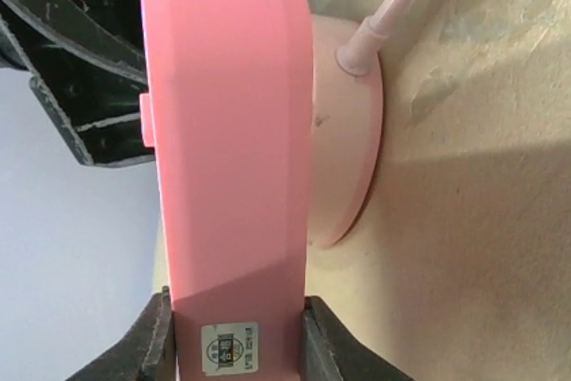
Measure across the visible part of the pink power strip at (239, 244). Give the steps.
True size: about 2.7 cm
Edge pixels: (167, 244), (305, 244)
Size in the image = 305 - 167 = 138 px
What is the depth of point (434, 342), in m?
0.180
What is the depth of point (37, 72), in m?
0.234
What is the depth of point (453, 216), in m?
0.177
